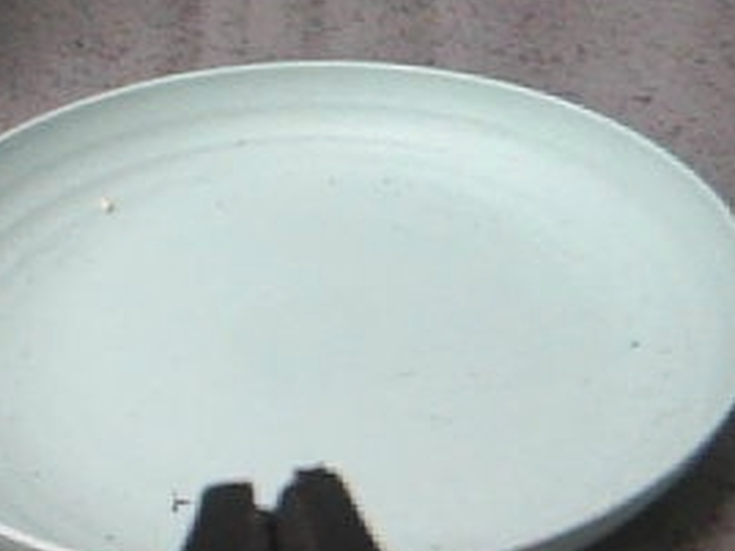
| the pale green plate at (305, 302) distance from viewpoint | 32.5 cm |
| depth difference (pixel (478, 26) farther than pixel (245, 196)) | 10.5 cm |
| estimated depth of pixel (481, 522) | 26.3 cm |
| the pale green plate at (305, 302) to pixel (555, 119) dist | 8.8 cm |
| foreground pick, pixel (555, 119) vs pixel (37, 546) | pixel (37, 546) |
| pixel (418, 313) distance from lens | 32.0 cm |
